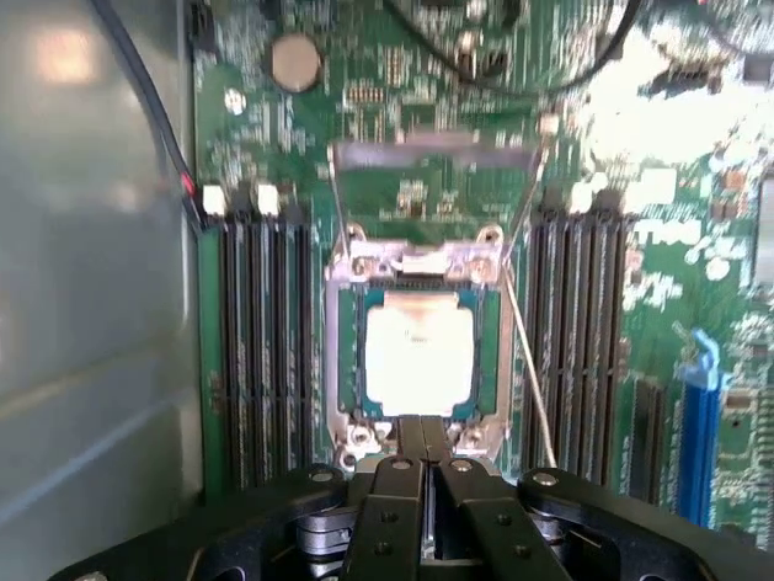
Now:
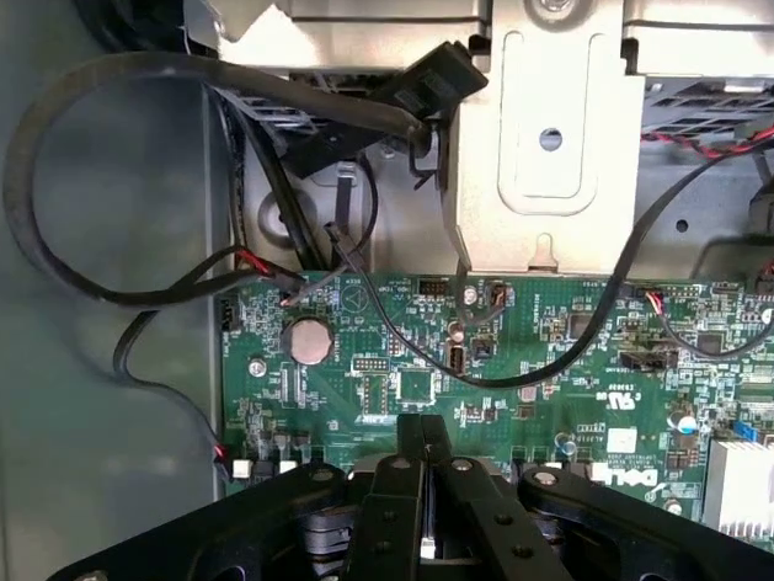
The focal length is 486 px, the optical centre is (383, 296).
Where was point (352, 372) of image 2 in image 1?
[344, 104]
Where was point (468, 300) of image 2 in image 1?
[476, 14]
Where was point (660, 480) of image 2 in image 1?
[702, 235]
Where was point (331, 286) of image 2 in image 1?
[320, 0]
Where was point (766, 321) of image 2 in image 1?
out of view
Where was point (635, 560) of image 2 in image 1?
on the gripper
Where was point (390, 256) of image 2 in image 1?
out of view
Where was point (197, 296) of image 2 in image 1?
out of view
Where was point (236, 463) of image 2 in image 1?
[208, 191]
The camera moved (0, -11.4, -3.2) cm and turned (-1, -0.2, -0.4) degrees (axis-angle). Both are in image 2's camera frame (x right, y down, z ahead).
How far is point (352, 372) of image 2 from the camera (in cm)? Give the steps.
Match in image 1: (344, 104)
Lens distortion: small
With the camera's turn undone = (344, 104) rotated by (1, 0.2, 0.4) degrees = (347, 94)
Shift in y = 94 - 372 = -278 px
Pixels from centre = 94 - 296 = -202 px
Depth = (focal length * move down - pixels from centre * move ahead) / shift = (486 * (-11.4) - (-202) * (-3.2)) / (-278) = (-5540.4 - 646.4) / (-278) = -6186.8 / (-278) = 22.3 cm
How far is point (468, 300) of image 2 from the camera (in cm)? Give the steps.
Match in image 1: (476, 14)
Lens distortion: small
With the camera's turn undone = (476, 14) rotated by (1, 0.2, 0.4) degrees = (481, 3)
Shift in y = 3 - 300 = -297 px
Pixels from centre = 3 - 296 = -293 px
Depth = (focal length * move down - pixels from centre * move ahead) / shift = (486 * (-11.4) - (-293) * (-3.2)) / (-297) = (-5540.4 - 937.6) / (-297) = -6478 / (-297) = 21.8 cm
